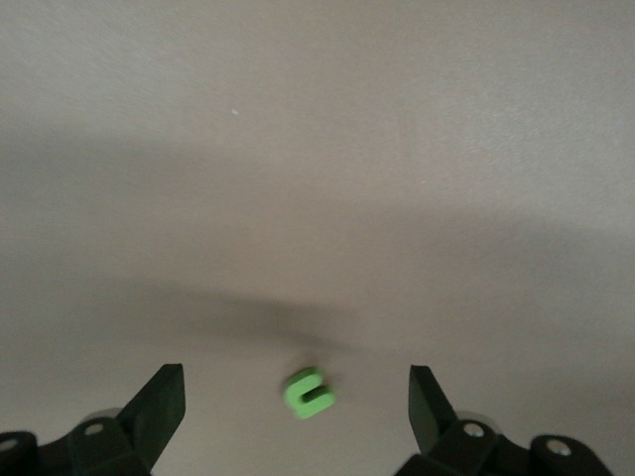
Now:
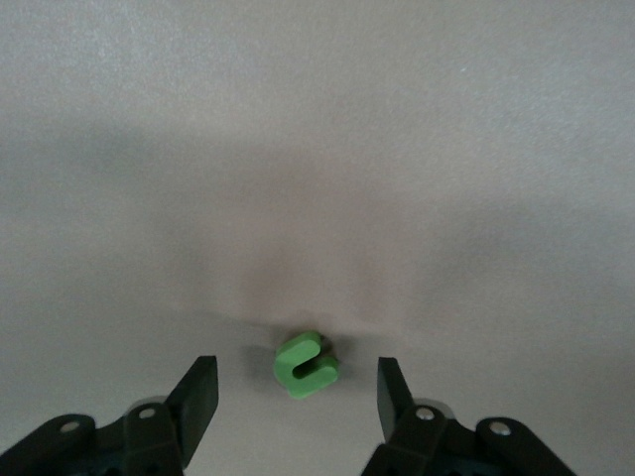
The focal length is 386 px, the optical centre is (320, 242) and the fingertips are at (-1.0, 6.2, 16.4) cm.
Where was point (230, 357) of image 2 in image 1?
[226, 386]
